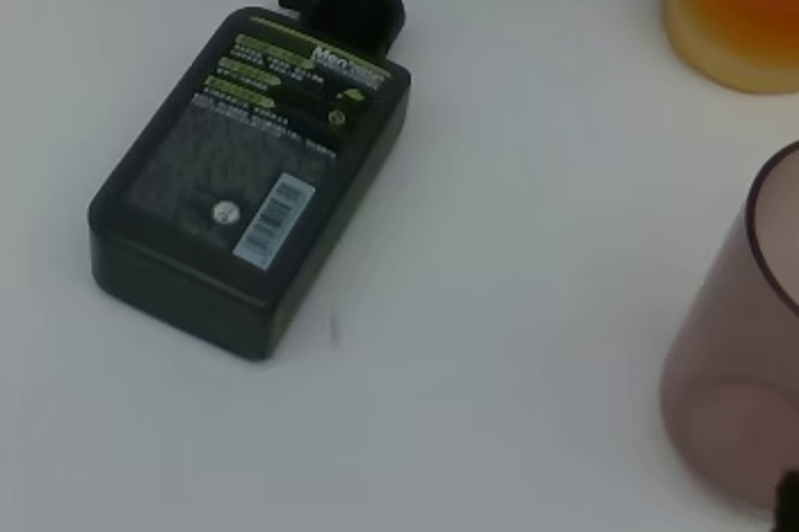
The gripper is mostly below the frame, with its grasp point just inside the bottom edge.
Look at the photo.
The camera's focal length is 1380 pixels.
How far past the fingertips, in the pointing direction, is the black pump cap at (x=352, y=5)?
34.4 cm
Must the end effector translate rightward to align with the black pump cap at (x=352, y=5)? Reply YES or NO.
YES
